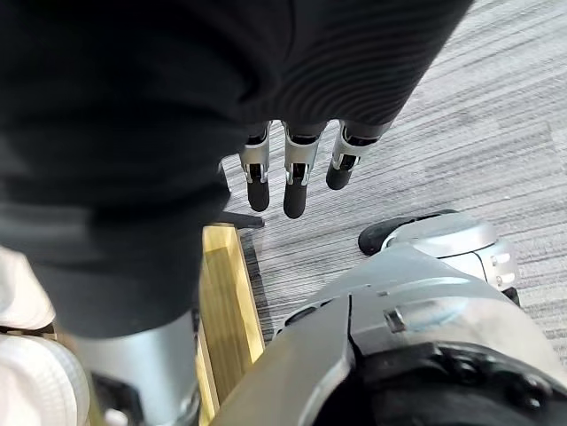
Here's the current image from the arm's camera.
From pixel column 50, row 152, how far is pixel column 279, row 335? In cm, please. 10.0 cm
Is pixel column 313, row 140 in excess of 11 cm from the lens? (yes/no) yes
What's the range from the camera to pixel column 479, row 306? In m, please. 0.094 m
